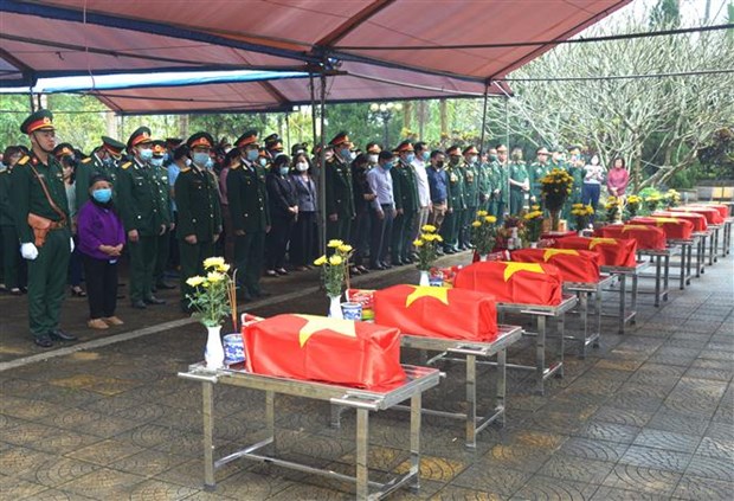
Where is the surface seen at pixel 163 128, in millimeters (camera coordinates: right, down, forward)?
(-7463, -4482, 28375)

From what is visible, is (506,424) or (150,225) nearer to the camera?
(506,424)

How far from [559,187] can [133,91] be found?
8.62m

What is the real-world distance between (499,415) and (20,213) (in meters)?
3.91

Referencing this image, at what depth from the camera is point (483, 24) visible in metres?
7.92

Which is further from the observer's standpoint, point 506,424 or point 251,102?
point 251,102

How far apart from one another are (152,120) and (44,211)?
77.6ft

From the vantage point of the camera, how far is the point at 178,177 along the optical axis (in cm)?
735

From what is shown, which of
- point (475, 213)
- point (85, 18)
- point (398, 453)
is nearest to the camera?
point (398, 453)

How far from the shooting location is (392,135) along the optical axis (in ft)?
104

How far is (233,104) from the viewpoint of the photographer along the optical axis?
553 inches

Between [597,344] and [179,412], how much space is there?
343cm

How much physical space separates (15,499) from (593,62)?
1808cm

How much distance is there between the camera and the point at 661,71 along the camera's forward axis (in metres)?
18.0

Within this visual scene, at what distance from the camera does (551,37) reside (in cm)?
883

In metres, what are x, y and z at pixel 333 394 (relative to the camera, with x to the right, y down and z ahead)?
(-0.13, 0.58, 3.08)

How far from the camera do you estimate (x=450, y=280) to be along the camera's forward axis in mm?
5215

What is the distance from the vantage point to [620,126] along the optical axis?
749 inches

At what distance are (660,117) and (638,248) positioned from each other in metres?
12.8

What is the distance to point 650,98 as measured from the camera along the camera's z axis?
18094 mm

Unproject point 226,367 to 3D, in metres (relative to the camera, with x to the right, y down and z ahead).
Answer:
(-0.62, 0.52, 3.39)

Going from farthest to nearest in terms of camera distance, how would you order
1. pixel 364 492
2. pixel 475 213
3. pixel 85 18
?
pixel 475 213 > pixel 85 18 > pixel 364 492

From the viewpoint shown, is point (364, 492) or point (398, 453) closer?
point (364, 492)
